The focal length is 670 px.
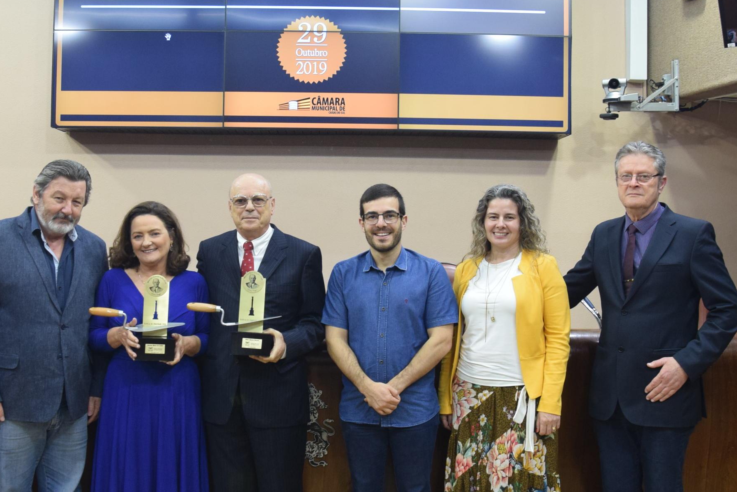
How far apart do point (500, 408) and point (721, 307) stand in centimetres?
85

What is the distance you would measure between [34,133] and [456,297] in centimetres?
307

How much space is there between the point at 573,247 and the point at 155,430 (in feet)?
9.61

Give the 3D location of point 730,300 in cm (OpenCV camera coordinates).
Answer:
(126, 19, 238)

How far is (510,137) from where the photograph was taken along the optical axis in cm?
415

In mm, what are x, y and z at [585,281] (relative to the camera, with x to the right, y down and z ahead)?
(855, 139, 2674)

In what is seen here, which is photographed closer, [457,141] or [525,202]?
[525,202]

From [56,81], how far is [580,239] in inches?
132

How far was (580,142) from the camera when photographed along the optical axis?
4.24m

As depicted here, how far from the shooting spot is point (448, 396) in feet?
8.23

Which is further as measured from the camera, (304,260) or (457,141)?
(457,141)

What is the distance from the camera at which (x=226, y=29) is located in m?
3.85

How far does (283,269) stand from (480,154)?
7.00ft

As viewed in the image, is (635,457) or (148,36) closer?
(635,457)

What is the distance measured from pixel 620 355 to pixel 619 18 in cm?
266

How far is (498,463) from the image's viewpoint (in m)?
2.38

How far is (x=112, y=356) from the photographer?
8.06 feet

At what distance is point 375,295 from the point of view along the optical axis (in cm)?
243

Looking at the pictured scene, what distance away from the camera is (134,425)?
2364mm

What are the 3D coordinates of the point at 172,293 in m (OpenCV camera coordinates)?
(-0.70, 0.17, 2.36)

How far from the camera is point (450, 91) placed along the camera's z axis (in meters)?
3.91
